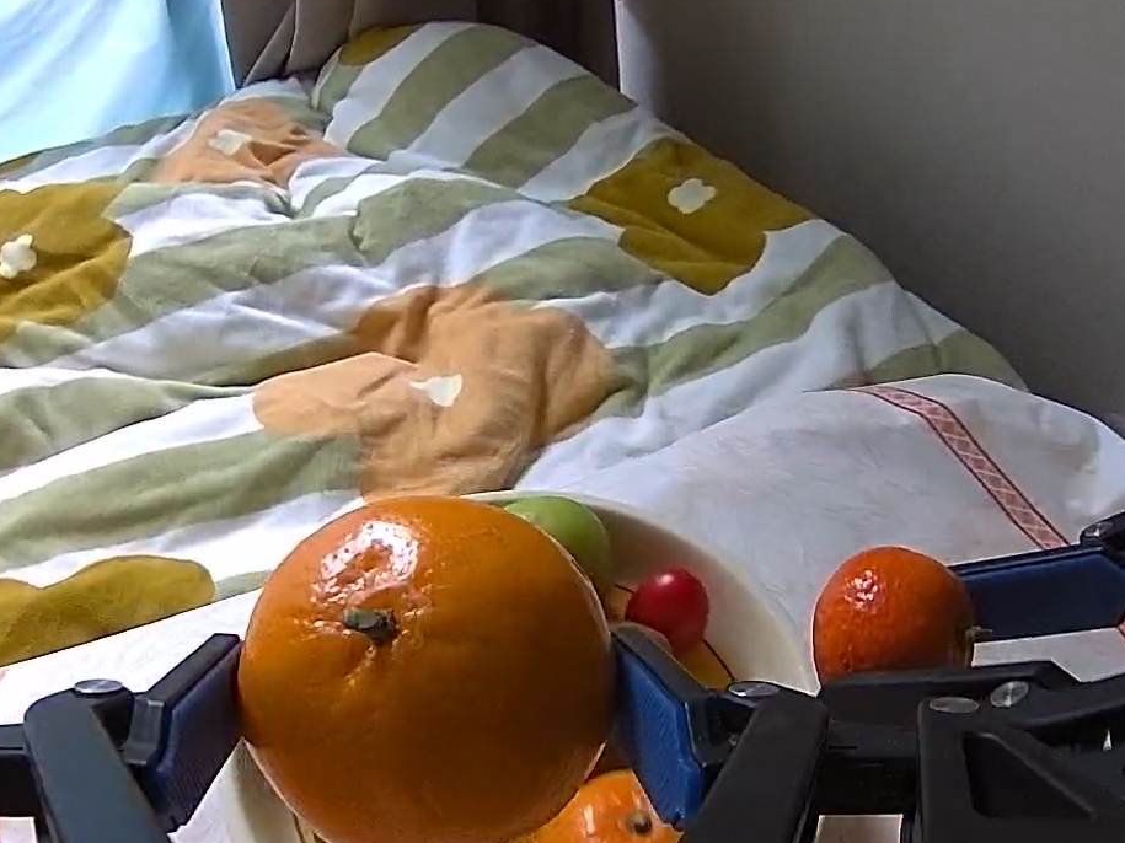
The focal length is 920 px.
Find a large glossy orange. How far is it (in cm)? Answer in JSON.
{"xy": [424, 677], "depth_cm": 11.9}
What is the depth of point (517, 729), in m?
0.120
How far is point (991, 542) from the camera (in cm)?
35.8
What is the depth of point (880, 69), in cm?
92.3
